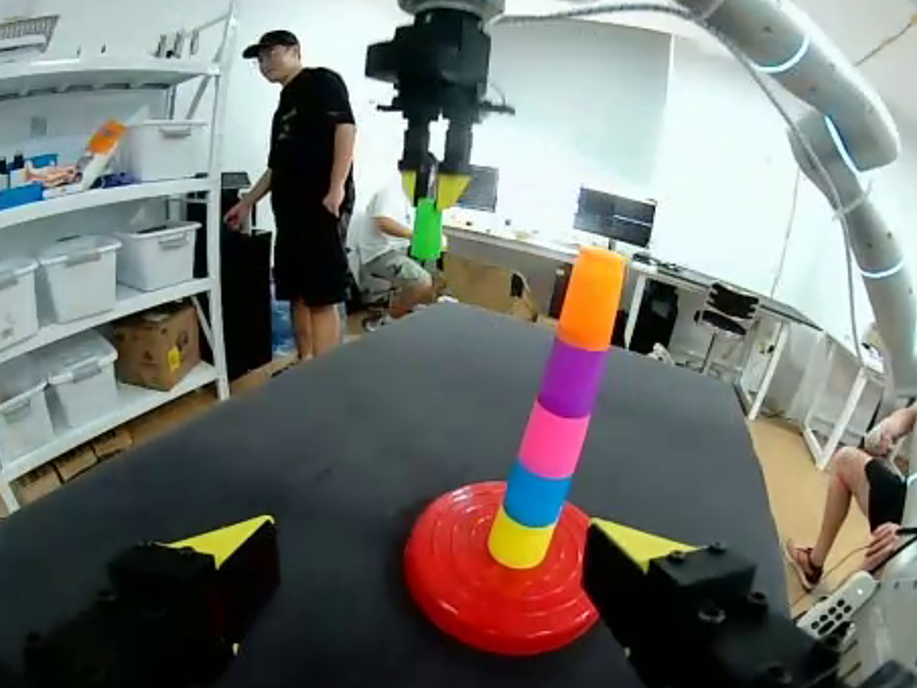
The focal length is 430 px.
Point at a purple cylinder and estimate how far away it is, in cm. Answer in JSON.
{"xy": [569, 384], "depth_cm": 23.6}
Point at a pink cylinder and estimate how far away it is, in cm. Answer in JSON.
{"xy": [552, 439], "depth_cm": 24.9}
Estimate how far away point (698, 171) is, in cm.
236.3
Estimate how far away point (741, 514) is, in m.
0.389
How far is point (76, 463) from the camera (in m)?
1.143
